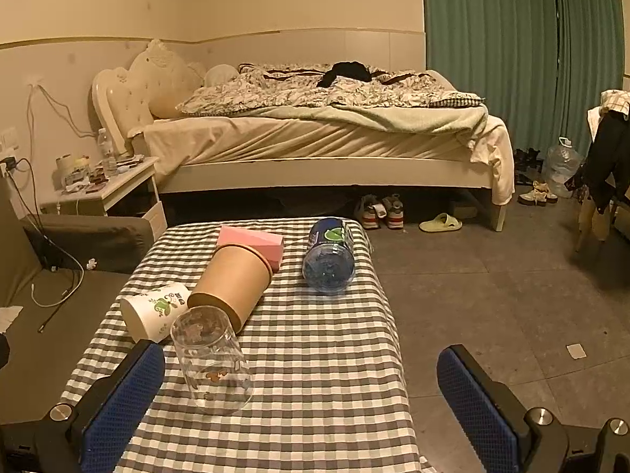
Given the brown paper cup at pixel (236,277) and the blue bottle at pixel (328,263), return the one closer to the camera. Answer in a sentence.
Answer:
Of the brown paper cup at pixel (236,277) and the blue bottle at pixel (328,263), the lower depth value goes to the brown paper cup.
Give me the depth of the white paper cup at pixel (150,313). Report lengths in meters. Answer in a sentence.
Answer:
Seen from the camera, the white paper cup at pixel (150,313) lies at a depth of 0.343 m.
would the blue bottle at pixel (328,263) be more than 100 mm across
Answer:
No
